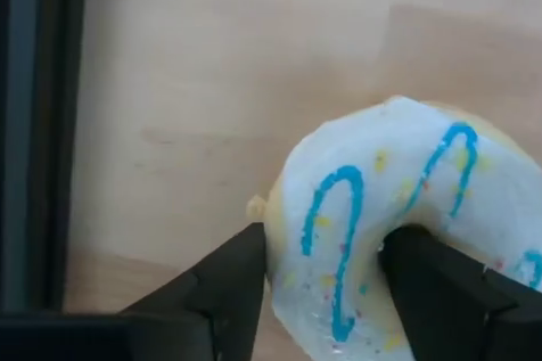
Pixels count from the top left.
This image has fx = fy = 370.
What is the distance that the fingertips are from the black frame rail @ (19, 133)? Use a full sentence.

Measured at the fingertips, my distance to the black frame rail @ (19, 133) is 91 millimeters.

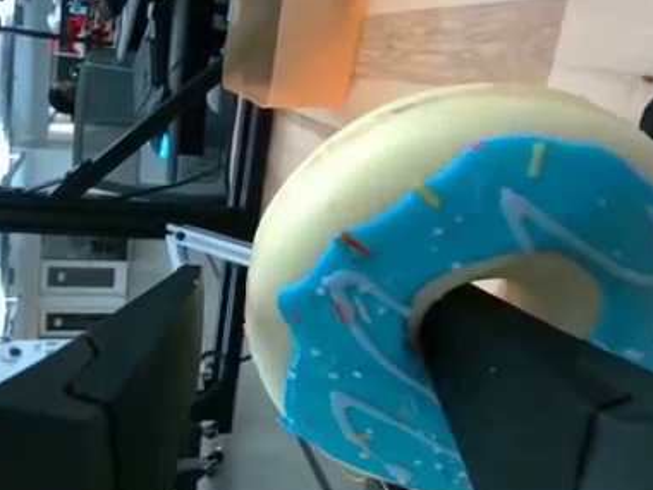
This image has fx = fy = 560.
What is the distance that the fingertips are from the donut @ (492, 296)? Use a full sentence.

Measured at the fingertips, my distance to the donut @ (492, 296) is 33 millimeters.

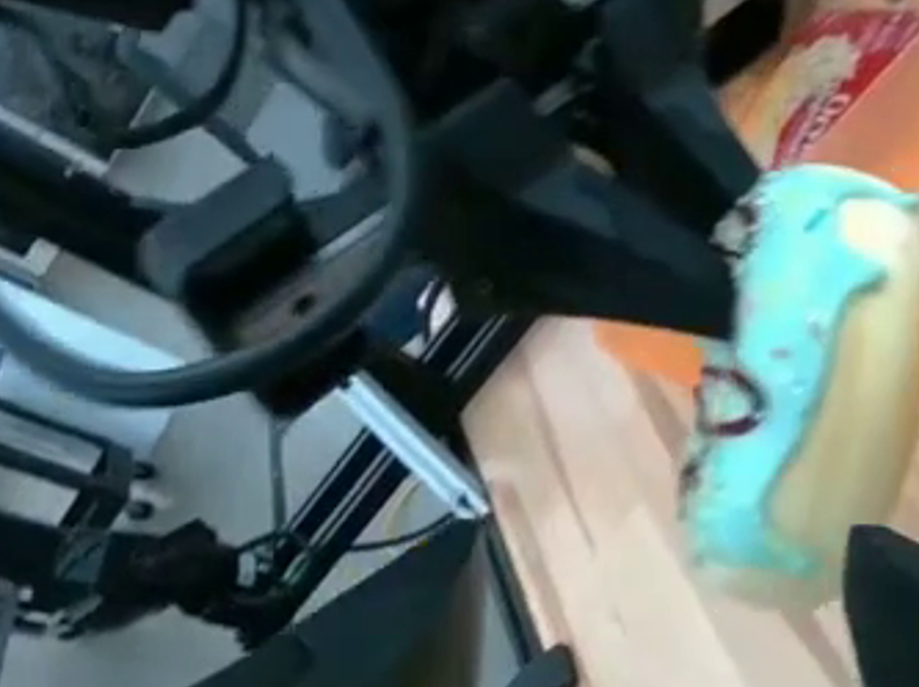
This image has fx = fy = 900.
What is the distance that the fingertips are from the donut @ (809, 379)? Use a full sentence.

Measured at the fingertips, my distance to the donut @ (809, 379) is 39 millimeters.

